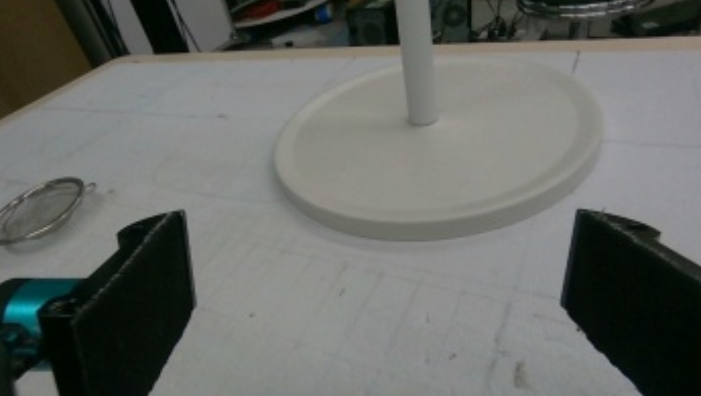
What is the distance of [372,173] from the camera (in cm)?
26.0

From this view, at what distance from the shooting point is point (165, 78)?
1.735 ft

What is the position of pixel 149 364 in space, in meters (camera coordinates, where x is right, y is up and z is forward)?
(-0.035, -0.029, 0.075)

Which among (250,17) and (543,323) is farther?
(250,17)

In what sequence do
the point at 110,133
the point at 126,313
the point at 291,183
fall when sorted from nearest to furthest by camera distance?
the point at 126,313 < the point at 291,183 < the point at 110,133

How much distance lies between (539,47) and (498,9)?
84.70 inches

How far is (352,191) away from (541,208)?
98 millimetres

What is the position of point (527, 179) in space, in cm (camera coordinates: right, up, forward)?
(9.0, 0.9, 22.9)

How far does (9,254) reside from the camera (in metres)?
0.29

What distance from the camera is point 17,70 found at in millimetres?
1700

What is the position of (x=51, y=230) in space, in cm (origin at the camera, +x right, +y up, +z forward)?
(-20.7, -2.2, 29.4)

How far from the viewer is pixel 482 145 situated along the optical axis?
26.2 cm

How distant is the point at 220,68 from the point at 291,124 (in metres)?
0.24

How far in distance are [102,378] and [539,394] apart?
0.14 meters

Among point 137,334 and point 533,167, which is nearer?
point 137,334

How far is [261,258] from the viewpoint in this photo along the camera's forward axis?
0.24m

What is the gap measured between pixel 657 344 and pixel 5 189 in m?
0.47

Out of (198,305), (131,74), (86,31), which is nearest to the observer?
(198,305)

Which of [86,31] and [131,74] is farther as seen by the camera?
[86,31]

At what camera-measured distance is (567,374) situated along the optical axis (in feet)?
0.52

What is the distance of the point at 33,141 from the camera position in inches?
17.95

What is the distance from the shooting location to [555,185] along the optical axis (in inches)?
8.75

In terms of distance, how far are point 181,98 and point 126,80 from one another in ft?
0.50
